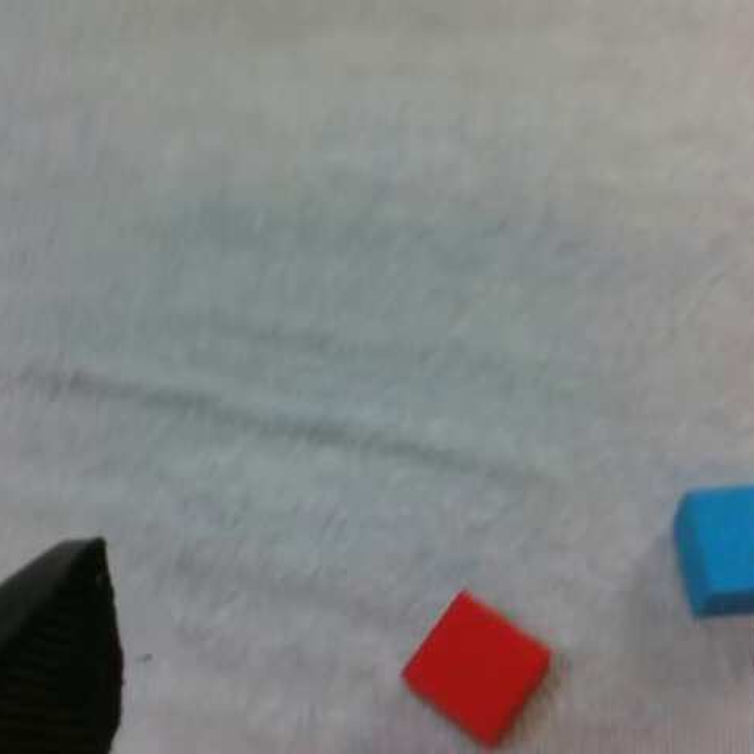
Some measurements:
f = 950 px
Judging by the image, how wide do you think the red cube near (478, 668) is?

About 1.6 in

